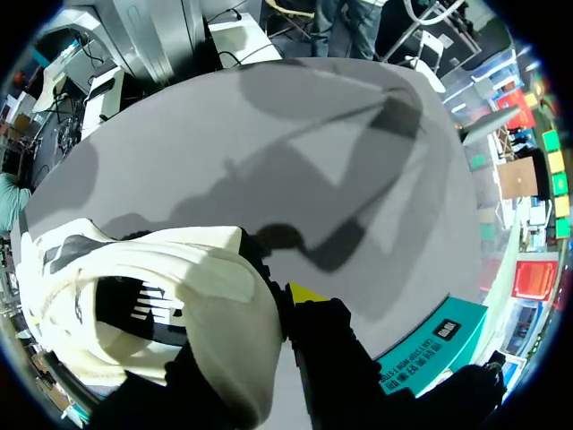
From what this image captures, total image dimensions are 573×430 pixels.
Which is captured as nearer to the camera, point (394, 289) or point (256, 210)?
point (256, 210)

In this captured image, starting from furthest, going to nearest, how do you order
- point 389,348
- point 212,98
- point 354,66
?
point 354,66 > point 389,348 > point 212,98

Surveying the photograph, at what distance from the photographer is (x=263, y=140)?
25.6 cm

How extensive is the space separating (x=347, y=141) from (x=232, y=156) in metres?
0.18

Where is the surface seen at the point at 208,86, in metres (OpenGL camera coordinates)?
(-0.121, 0.213, -0.247)

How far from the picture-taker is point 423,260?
294 mm

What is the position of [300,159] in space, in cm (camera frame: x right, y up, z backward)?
(2.8, 7.9, -26.3)

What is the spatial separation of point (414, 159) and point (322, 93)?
8.78 inches

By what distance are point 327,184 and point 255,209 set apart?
10.8cm

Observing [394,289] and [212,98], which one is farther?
[394,289]

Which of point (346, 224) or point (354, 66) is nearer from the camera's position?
point (346, 224)

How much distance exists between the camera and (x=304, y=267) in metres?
0.25

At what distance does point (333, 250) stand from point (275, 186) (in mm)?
122

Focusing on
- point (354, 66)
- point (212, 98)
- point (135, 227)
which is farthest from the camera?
point (354, 66)

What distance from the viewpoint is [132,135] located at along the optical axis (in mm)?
221

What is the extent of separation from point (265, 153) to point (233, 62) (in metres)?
0.51

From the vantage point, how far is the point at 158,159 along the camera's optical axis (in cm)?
22.9

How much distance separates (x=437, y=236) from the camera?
0.31 metres

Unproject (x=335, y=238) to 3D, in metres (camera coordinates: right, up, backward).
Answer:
(0.079, -0.035, -0.264)

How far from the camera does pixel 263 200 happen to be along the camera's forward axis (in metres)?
0.25

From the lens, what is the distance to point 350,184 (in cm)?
27.3

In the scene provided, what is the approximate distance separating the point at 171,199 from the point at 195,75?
0.60 metres

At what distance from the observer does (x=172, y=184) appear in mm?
232
